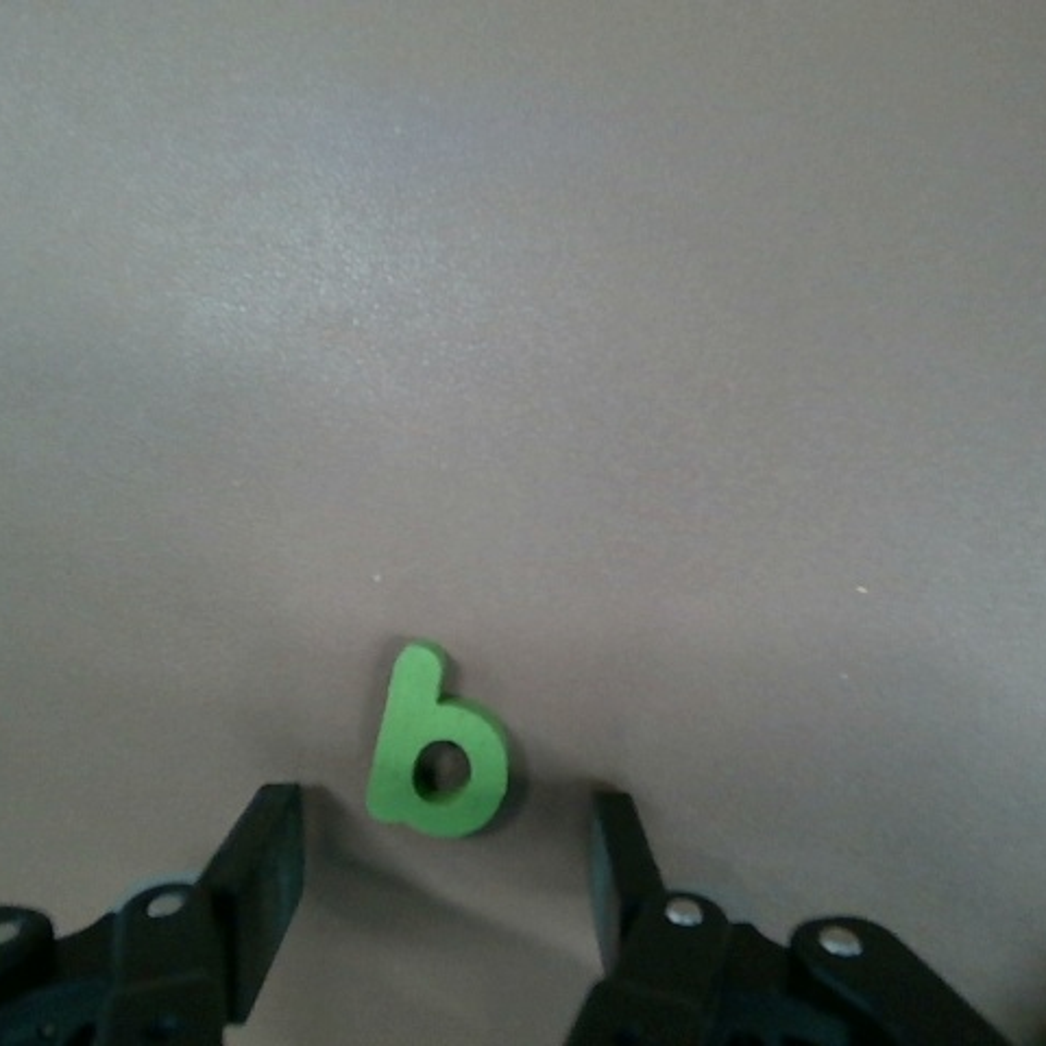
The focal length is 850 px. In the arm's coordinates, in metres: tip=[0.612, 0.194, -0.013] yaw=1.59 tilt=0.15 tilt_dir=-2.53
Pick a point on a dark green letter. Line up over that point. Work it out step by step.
Dark green letter: pixel (434, 752)
Going straight down, the gripper lands at: (449, 833)
Offset right in the picture ≈ -0.002 m
Offset up in the picture ≈ 0.018 m
Picture right, in the arm's axes = (cos(yaw), sin(yaw)) = (cos(1.59), sin(1.59)) = (-0.019, 1.000)
Picture up, in the arm's axes = (-sin(yaw), cos(yaw)) = (-1.000, -0.019)
Move = offset right × picture right + offset up × picture up = -0.002 × (-0.019, 1.000) + 0.018 × (-1.000, -0.019) = (-0.018, -0.002) m
Target = tip + move = (0.612, 0.194) + (-0.018, -0.002) = (0.594, 0.192) m
Length of the move = √((-0.018)² + (-0.002)²) = 0.018 m
Lined up before moving (within 0.02 m)? 0.018 < 0.02, so yes
